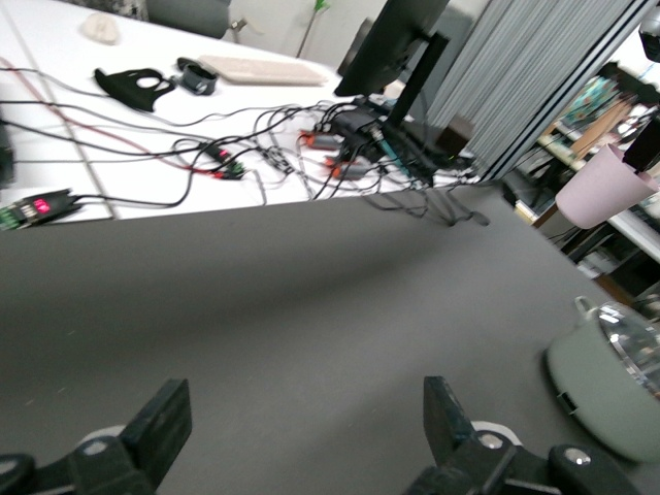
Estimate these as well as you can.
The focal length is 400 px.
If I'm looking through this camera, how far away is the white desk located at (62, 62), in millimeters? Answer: 721 millimeters.
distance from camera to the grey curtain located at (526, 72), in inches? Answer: 84.5 inches.
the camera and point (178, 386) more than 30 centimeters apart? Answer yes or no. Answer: No.
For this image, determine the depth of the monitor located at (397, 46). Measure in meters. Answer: 0.902 meters.
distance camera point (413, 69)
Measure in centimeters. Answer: 109.1 centimeters.
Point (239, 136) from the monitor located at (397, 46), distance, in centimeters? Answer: 41.7 centimeters.
